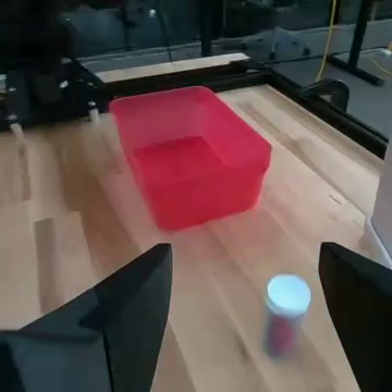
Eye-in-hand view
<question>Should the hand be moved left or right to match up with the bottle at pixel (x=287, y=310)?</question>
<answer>right</answer>
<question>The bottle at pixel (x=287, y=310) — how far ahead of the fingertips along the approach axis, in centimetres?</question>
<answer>approx. 7.5 centimetres</answer>
